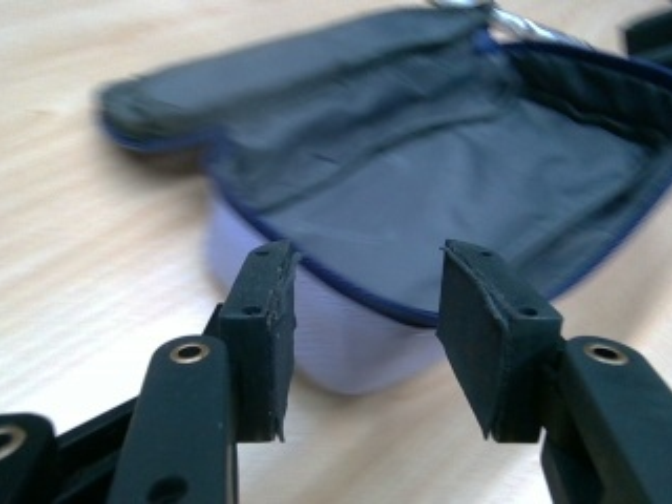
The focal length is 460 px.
What's the camera depth reading for point (538, 355)? Give it in millimeters. Format: JSON
Answer:
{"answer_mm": 73}
If you stretched a string from point (187, 26) straight to point (486, 192), how long would it be? Give it in millimeters. Format: JSON
Answer:
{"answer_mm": 233}
Need depth of point (511, 152) from the camera. Give it in millimeters. Format: JSON
Answer:
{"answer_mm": 230}
